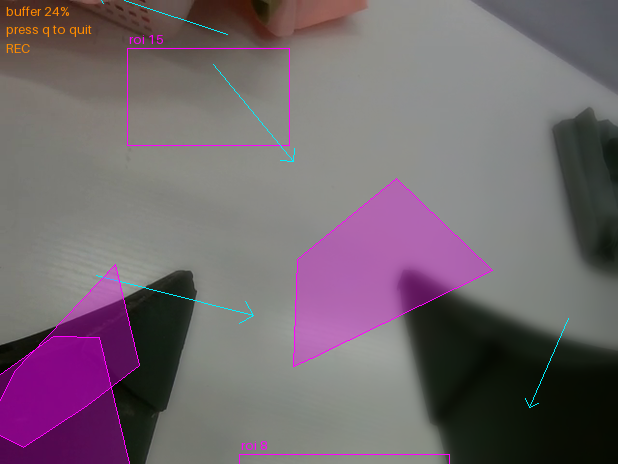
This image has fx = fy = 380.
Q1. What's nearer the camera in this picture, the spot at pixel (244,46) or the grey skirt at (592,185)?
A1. The spot at pixel (244,46)

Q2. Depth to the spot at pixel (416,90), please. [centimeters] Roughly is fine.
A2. Approx. 44 centimetres

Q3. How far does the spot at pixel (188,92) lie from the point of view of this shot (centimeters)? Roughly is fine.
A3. Approx. 34 centimetres

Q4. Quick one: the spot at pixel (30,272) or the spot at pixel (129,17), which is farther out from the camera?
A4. The spot at pixel (129,17)

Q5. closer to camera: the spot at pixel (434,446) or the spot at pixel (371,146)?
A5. The spot at pixel (434,446)

